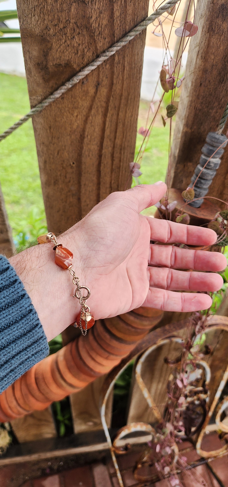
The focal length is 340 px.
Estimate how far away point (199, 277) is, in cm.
26.7
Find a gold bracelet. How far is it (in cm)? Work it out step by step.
Pixel: (67, 264)
Edges: (51, 232), (91, 327)
Apparent span = sqrt((91 - 51)^2 + (327 - 232)^2) = 103 px
Actual span: about 7.2 cm
Distance = focal length * actual span / apparent span = 340 * 7.2 / 103 = 23.8 cm
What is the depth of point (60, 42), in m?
0.206
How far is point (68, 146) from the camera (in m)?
0.243
